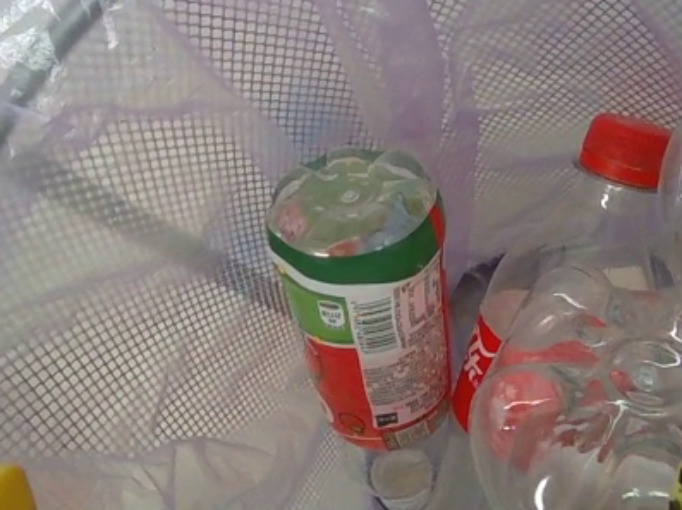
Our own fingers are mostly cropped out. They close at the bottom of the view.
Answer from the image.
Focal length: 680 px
Question: Which way to the red label @ <487, 344> from the tool tip, left or right?
Answer: right

Question: Given the gripper's current pointing direction, how far ahead of the fingertips is the red label @ <487, 344>? Roughly is fine. Don't use digits.
Answer: fifteen centimetres

Question: i need the depth for the green-and-red labelled bottle @ <356, 232>
Roughly is fine. Don't use digits.
Answer: twenty-two centimetres

